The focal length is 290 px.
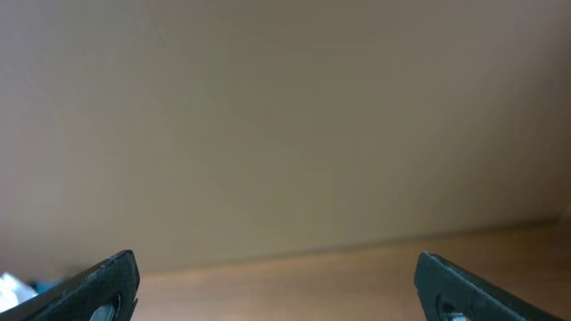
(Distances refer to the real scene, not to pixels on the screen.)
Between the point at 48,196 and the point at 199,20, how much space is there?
545 millimetres

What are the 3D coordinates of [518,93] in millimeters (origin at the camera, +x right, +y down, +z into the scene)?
(376, -106, 456)

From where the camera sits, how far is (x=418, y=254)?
648 mm

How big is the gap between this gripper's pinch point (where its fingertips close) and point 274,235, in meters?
0.607

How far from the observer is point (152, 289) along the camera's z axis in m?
0.735

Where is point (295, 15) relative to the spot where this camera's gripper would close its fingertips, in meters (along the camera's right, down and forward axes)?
(0.018, -0.237, 0.311)

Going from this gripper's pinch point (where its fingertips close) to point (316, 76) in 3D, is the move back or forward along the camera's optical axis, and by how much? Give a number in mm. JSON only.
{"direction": "forward", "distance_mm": 367}

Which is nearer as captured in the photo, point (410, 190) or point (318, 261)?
point (410, 190)

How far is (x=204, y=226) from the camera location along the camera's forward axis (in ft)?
2.224

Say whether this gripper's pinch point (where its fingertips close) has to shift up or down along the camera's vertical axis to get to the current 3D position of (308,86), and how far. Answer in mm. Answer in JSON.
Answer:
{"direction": "up", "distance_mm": 153}

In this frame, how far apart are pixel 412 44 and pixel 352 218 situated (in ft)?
1.226

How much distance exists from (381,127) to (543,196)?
39.3cm

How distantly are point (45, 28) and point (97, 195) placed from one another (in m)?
0.347

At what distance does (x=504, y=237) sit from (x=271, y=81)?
24.19 inches

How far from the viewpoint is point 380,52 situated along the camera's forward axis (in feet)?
1.402

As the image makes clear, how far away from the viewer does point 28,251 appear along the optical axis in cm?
76.5

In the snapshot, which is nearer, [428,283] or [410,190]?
[428,283]

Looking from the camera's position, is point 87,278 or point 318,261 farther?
point 318,261

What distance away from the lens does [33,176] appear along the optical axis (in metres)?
0.616

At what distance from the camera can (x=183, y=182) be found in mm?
605

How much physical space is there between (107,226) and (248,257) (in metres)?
0.349

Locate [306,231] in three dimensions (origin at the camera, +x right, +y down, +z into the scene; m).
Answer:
(0.055, 0.167, 0.672)

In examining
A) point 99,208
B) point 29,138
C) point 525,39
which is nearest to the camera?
point 525,39

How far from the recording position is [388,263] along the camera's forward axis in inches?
25.52

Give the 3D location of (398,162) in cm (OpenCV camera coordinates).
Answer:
(22.0, 0.6, 55.1)

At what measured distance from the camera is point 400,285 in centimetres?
60.0

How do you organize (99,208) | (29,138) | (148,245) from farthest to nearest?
(148,245) > (99,208) > (29,138)
